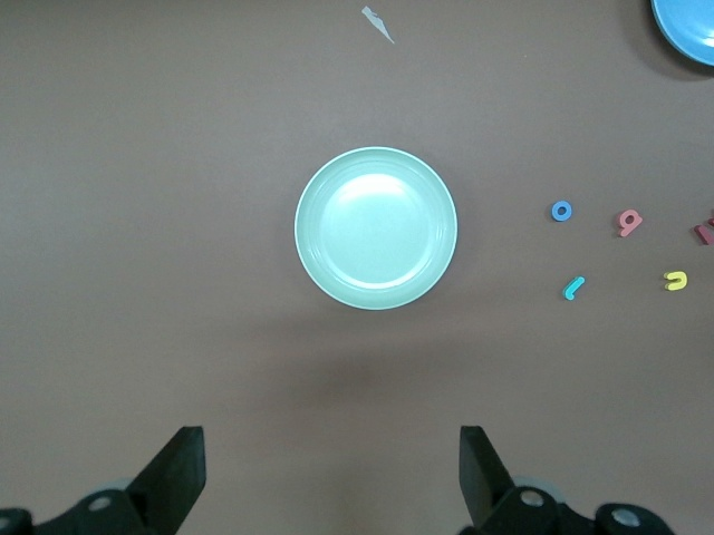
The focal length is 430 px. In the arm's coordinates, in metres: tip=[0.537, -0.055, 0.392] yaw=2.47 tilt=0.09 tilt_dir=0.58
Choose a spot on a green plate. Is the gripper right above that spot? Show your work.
Green plate: pixel (375, 217)
Where the gripper would land: (360, 268)
Error right in the picture ≈ 0.021 m
Error up in the picture ≈ 0.064 m
Picture right, in the arm's axes = (cos(yaw), sin(yaw)) = (cos(2.47), sin(2.47)) = (-0.783, 0.622)
Picture up, in the arm's axes = (-sin(yaw), cos(yaw)) = (-0.622, -0.783)
Move = error right * picture right + error up * picture up = 0.021 * (-0.783, 0.622) + 0.064 * (-0.622, -0.783) = (-0.056, -0.037) m
New position = tip + move = (0.537, -0.055) + (-0.056, -0.037) = (0.481, -0.092) m
Length of the move = sqrt((-0.056)^2 + (-0.037)^2) = 0.067 m
Lined up (within 0.02 m)? 0.067 >= 0.02, so no
